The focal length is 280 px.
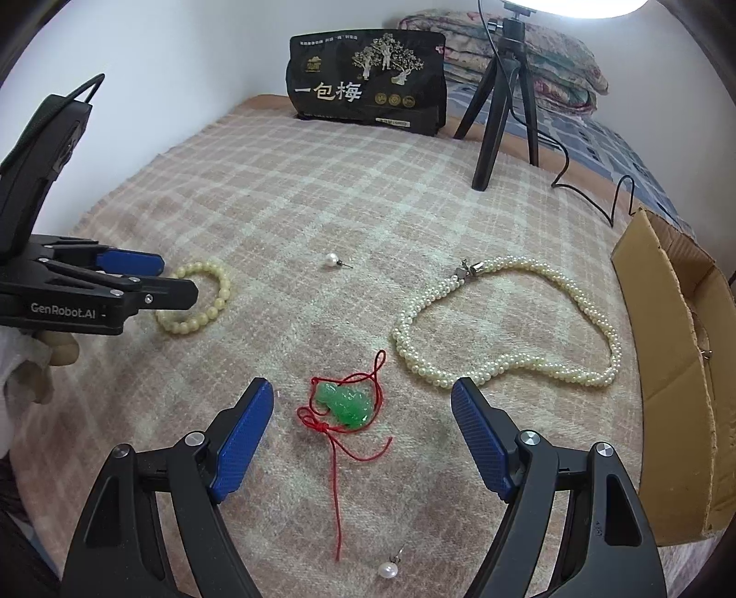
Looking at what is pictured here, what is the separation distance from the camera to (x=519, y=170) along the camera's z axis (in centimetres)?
26.7

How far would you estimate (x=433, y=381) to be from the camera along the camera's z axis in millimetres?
133

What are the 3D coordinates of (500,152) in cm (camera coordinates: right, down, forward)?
(17.8, -19.8, 29.4)

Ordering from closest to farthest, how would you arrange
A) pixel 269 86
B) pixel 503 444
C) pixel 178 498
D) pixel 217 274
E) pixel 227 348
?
pixel 178 498 → pixel 503 444 → pixel 227 348 → pixel 217 274 → pixel 269 86

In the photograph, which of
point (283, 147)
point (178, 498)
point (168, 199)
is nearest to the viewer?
point (178, 498)

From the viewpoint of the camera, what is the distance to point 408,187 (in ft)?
0.77

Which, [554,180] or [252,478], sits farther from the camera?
[554,180]

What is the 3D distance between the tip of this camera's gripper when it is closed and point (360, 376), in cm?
0.7

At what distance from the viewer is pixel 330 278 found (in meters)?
0.17

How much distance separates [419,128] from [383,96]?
0.06 m

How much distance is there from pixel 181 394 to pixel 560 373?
8.36 inches

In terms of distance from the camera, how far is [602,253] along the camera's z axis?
191mm

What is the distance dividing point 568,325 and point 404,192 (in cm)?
16.8

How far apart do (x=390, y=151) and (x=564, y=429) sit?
302mm

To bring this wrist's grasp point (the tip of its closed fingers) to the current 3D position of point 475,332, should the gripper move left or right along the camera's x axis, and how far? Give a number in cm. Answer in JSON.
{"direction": "right", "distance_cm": 6.2}

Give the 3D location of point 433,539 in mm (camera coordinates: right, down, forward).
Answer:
(31, 101, 89)

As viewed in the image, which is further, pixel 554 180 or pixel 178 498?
pixel 554 180

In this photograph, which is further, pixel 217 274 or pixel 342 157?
pixel 342 157

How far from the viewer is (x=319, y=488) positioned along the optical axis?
4.13 inches

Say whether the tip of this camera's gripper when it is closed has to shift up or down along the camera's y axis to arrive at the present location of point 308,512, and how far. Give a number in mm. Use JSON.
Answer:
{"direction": "down", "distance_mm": 54}

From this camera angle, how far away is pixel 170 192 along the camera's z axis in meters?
0.25

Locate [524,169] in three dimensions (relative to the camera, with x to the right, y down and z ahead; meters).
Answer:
(0.195, -0.164, 0.270)

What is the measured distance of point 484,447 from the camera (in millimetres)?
77

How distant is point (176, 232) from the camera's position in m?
0.21

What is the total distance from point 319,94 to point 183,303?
1.155 feet

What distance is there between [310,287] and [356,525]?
0.434ft

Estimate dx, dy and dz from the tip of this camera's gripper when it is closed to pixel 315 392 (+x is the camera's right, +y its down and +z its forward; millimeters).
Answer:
(-24, 5, 2)
